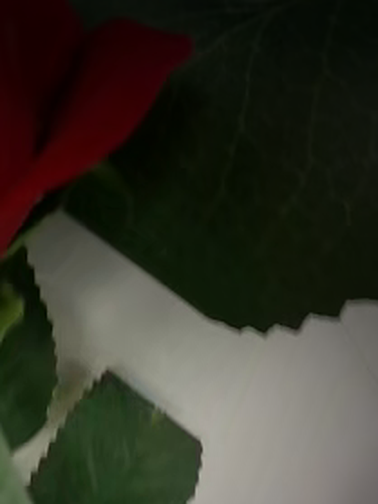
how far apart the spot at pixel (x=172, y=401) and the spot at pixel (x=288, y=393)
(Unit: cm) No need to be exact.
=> 3
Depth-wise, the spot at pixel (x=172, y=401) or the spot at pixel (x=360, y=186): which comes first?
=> spot at pixel (x=360, y=186)
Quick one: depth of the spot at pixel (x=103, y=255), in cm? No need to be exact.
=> 14
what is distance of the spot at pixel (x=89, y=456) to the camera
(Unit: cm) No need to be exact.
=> 13
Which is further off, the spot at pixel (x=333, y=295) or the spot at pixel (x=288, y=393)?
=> spot at pixel (x=288, y=393)
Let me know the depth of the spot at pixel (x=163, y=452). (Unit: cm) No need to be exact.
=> 14
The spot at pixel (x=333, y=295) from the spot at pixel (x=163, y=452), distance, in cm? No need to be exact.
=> 6
